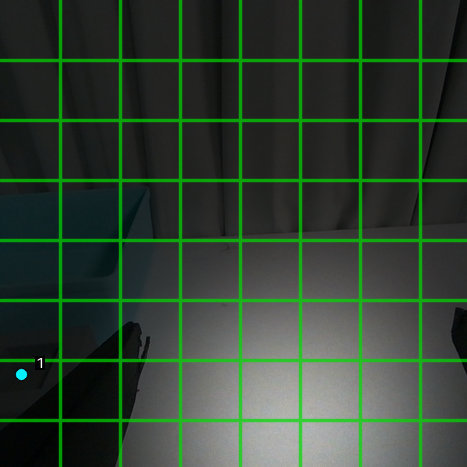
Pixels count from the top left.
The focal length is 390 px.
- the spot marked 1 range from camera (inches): 14
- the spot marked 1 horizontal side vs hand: left
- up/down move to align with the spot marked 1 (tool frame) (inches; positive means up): -8
